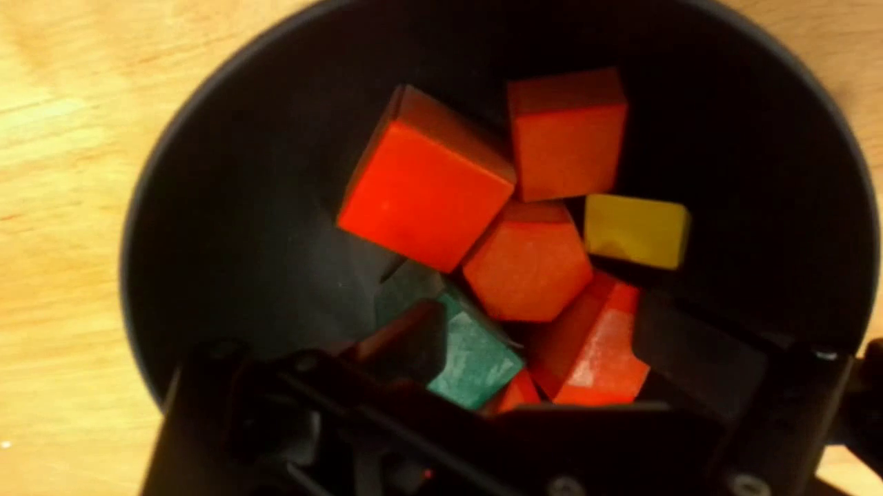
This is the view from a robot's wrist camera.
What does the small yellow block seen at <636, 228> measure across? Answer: Roughly 1.9 centimetres.
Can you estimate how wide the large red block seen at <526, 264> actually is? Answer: It's about 4.1 centimetres across.
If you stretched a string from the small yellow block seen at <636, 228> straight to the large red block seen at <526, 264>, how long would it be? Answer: The distance is about 3.4 centimetres.
